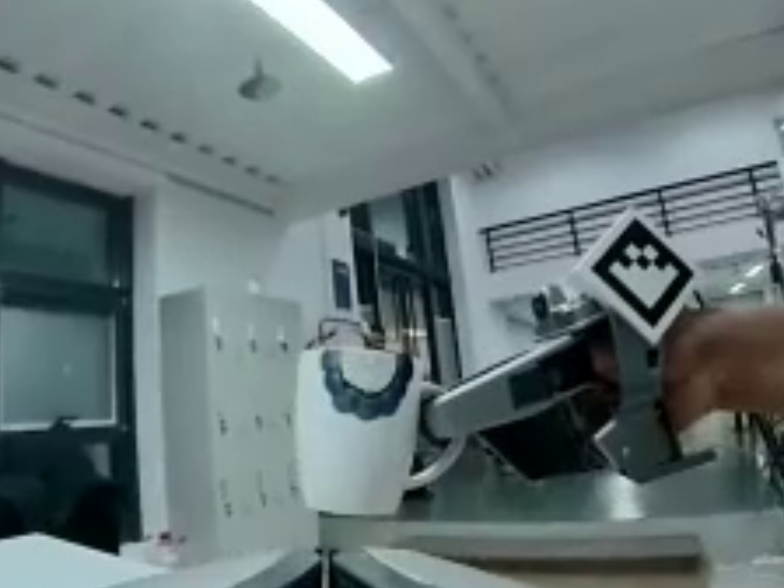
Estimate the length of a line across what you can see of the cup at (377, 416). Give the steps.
Actual size: about 9.4 cm
Endpoints: (372, 512), (382, 351)
Size in pixels = sqrt((382 - 372)^2 + (512 - 351)^2) = 161 px
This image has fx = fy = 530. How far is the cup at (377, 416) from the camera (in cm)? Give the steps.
Depth = focal length * actual size / size in pixels = 530 * 9.4 / 161 = 30.9 cm
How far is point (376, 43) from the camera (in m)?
2.088
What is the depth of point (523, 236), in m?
6.634
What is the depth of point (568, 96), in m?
3.076
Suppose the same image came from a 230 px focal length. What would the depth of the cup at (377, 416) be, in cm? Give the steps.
Depth = focal length * actual size / size in pixels = 230 * 9.4 / 161 = 13.4 cm
